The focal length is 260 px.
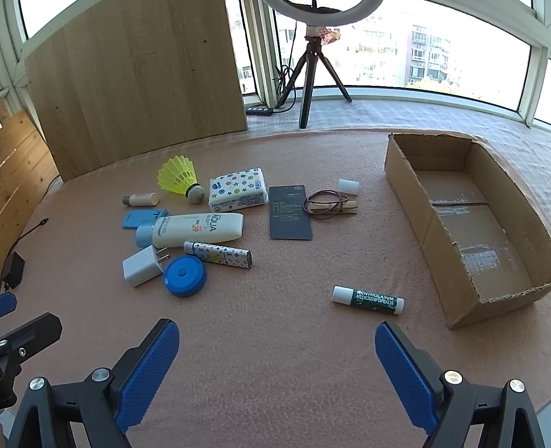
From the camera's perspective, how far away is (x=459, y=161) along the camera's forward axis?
33.6cm

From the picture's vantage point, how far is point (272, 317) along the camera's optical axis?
23.6 cm

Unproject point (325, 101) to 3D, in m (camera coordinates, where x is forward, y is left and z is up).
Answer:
(0.575, -0.122, 0.303)

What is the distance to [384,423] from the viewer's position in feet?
0.50

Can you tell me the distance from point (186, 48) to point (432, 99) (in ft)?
2.05

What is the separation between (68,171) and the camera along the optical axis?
526mm

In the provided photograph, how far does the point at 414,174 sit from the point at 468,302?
0.15 meters

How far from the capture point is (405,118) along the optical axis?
496mm

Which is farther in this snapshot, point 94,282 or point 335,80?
point 335,80

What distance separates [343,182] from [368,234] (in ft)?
0.28

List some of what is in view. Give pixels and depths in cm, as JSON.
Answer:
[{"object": "green lip balm", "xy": [368, 299], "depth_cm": 22.0}, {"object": "tissue pack", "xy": [238, 189], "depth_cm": 32.8}, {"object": "open cardboard box", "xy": [471, 227], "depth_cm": 26.9}, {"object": "patterned tube", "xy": [218, 254], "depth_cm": 27.5}, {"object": "tripod", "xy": [312, 70], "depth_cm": 44.2}, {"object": "dark card", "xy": [288, 218], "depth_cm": 32.0}]

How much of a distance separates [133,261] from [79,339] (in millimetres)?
133

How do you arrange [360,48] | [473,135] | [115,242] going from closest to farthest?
[115,242]
[473,135]
[360,48]

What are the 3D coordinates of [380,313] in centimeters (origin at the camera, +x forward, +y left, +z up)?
(22.2, -10.1, -8.4)

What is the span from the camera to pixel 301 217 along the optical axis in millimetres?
318

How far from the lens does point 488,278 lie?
8.55 inches

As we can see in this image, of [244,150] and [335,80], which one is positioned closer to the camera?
[244,150]

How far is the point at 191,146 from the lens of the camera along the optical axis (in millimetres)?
499
